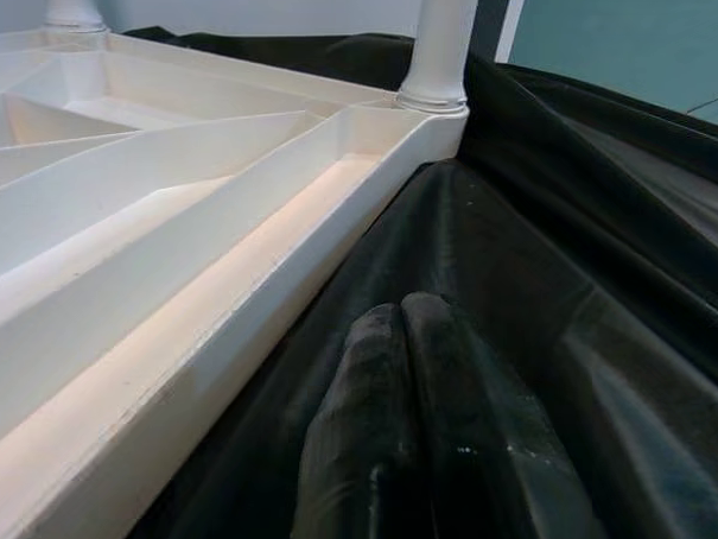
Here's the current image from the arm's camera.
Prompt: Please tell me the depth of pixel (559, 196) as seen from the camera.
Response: 24.4 cm.

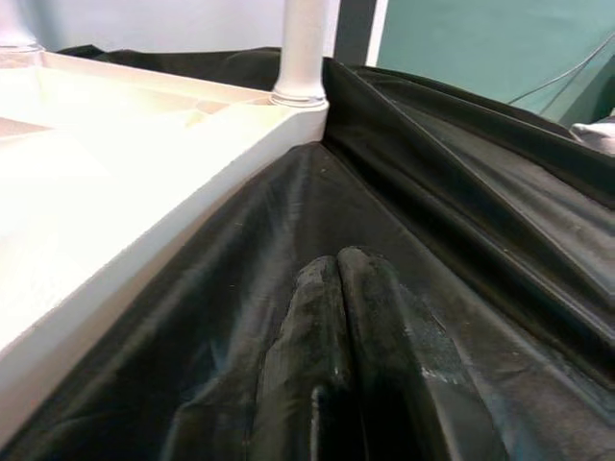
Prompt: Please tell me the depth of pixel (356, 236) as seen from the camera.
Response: 20.2 cm.

